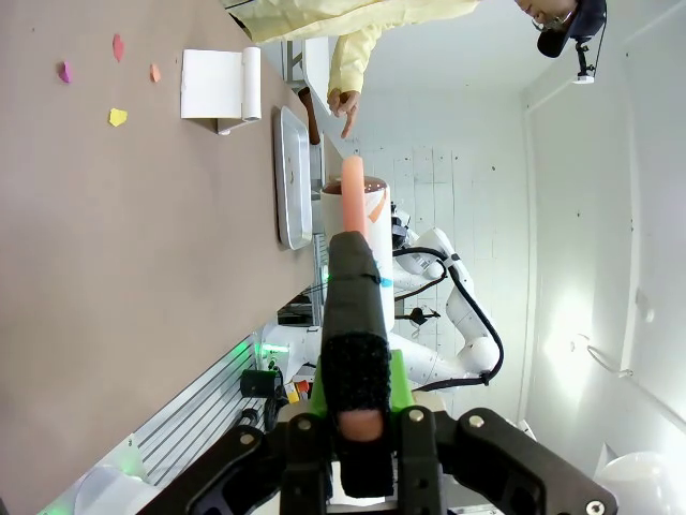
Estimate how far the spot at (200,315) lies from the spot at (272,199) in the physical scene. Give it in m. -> approximately 0.423 meters
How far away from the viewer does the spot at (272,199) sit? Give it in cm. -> approximately 87.2 centimeters
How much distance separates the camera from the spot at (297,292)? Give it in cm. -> approximately 110.0 centimeters
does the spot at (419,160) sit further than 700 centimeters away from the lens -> no
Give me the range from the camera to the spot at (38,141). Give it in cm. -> approximately 22.0 centimeters
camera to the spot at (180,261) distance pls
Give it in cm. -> approximately 46.9 centimeters
